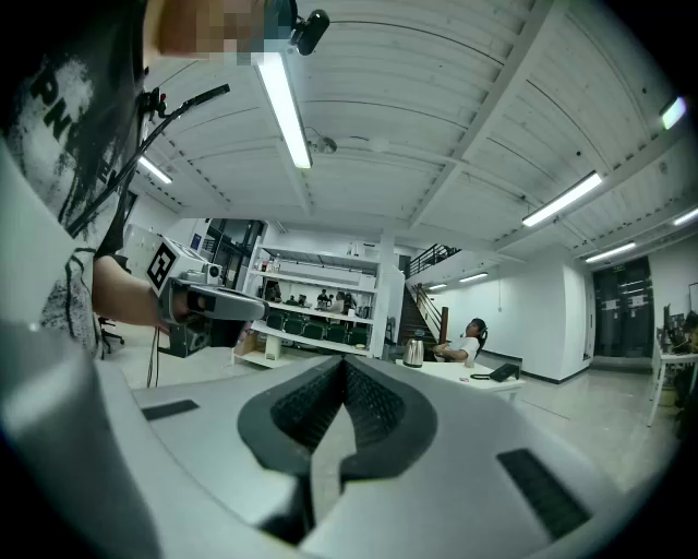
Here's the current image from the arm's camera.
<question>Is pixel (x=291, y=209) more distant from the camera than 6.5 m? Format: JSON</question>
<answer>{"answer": false}</answer>
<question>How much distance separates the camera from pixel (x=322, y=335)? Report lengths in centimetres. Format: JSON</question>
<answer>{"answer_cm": 225.7}</answer>
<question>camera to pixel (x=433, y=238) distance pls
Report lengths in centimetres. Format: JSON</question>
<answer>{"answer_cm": 295.7}</answer>
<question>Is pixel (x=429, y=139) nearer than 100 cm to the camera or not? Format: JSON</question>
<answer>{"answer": false}</answer>
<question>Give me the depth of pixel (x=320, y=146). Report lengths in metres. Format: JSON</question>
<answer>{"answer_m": 1.313}</answer>
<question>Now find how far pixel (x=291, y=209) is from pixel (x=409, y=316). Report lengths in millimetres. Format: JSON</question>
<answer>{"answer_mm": 5075}</answer>
